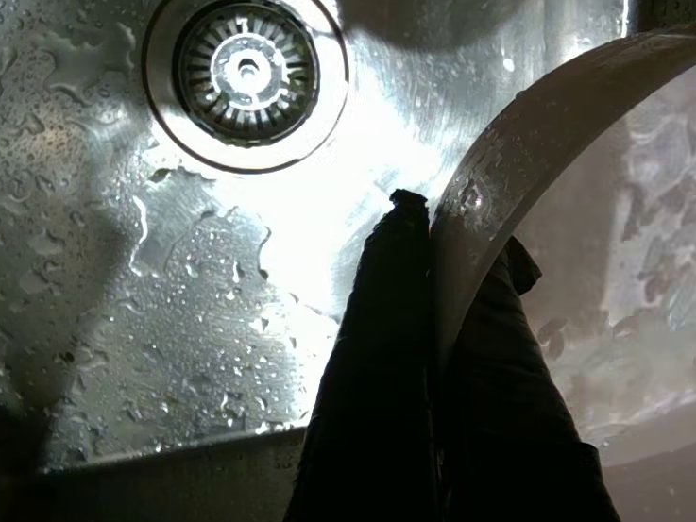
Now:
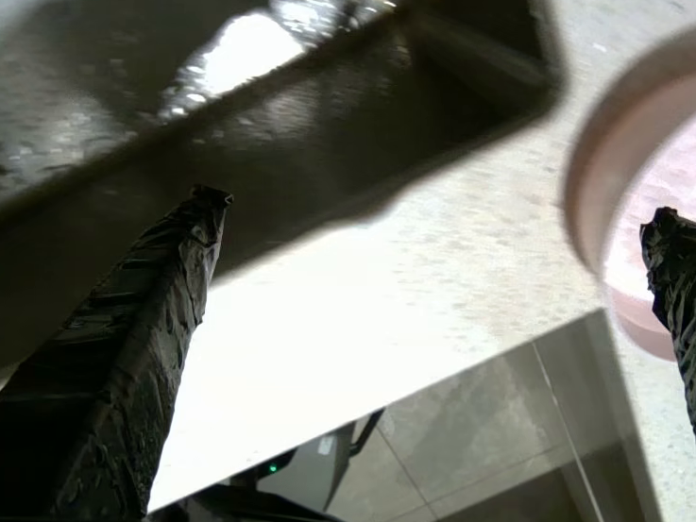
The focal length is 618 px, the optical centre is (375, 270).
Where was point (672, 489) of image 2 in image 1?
out of view
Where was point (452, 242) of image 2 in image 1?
out of view
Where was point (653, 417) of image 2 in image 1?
out of view
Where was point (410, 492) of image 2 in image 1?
out of view
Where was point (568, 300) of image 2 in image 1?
out of view
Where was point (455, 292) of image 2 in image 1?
out of view
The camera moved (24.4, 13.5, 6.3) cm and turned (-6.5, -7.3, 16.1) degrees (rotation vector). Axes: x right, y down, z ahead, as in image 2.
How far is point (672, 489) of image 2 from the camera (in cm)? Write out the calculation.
Match in image 1: out of view, so can't triangulate
Depth ≈ 42.6 cm
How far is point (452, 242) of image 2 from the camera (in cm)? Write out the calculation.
Match in image 1: out of view, so can't triangulate
Depth ≈ 27.7 cm
